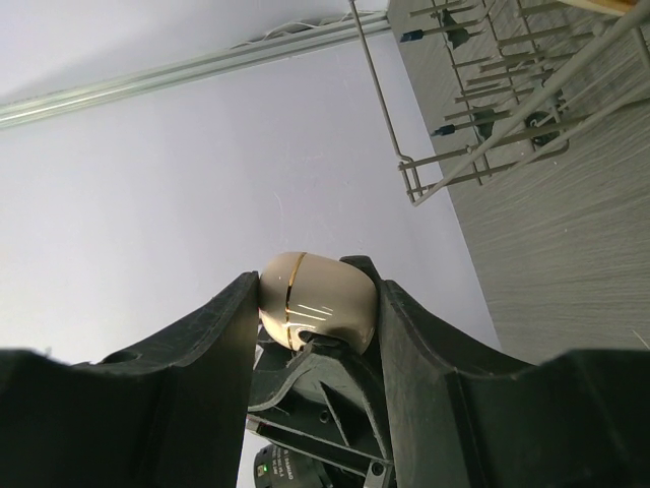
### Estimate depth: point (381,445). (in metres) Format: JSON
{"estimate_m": 0.162}

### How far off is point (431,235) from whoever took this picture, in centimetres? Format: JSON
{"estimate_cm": 76.2}

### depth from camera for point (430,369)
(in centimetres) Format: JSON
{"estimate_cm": 7.3}

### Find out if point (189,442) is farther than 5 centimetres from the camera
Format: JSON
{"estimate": true}

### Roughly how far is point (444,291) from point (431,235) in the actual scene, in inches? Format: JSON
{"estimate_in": 4.3}

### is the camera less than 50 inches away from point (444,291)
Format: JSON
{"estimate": true}

